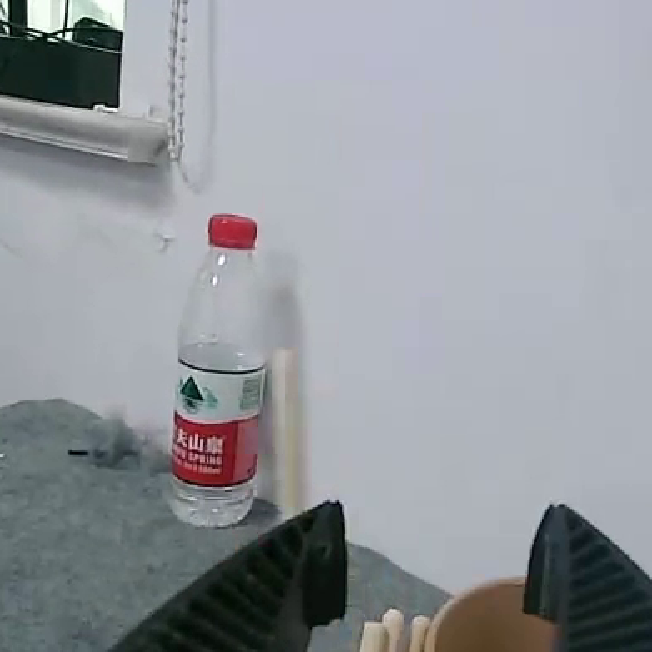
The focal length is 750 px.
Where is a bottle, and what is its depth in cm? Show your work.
Pixel: (217, 382)
Edge pixels: (210, 527), (234, 215)
Size in pixels = sqrt((234 - 210)^2 + (527 - 215)^2) = 313 px
Actual size ≈ 23.3 cm
Distance from the camera = focal length * actual size / size in pixels = 750 * 23.3 / 313 = 55.8 cm
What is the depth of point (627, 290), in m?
0.456
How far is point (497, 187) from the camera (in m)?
0.489
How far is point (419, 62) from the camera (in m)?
0.503
